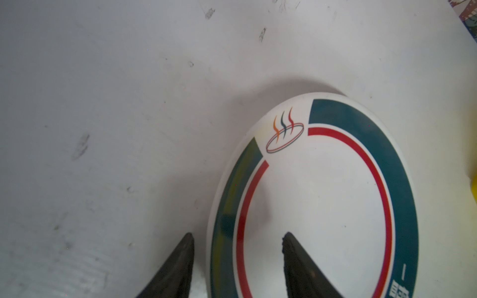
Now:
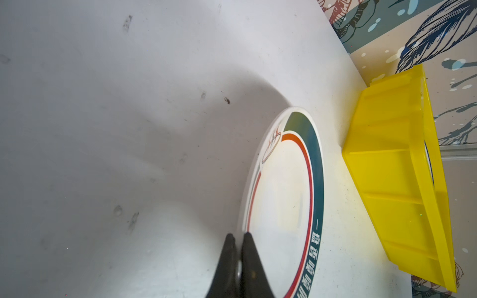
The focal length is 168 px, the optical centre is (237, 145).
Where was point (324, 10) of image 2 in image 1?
[453, 4]
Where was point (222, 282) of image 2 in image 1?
on the gripper
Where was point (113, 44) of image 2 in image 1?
[251, 51]
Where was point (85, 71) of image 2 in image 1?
[232, 72]
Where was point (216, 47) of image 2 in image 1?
[329, 53]
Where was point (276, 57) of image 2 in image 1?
[389, 62]
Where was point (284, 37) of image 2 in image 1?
[400, 40]
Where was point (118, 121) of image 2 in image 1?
[249, 115]
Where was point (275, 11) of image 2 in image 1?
[391, 12]
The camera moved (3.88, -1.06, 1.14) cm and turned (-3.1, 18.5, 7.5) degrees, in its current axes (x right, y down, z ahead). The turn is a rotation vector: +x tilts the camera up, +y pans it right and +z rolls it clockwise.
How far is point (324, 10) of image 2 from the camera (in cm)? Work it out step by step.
In image 1: (453, 4)
Lens distortion: small, but non-square pixels can throw off triangulation
Estimated depth ≈ 31.6 cm
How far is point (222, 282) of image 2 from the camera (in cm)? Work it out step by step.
In image 1: it moves with the camera, so can't triangulate
Estimated depth ≈ 6.2 cm
